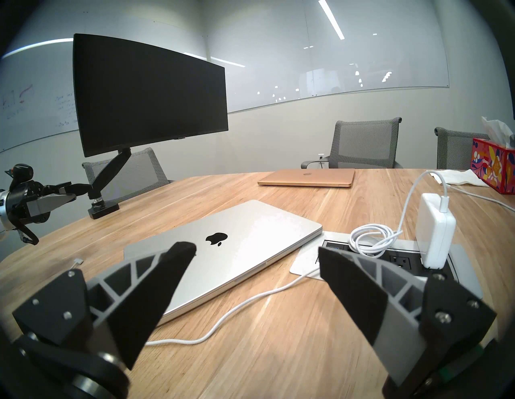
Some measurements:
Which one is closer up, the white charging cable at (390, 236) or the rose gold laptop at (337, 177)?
The white charging cable
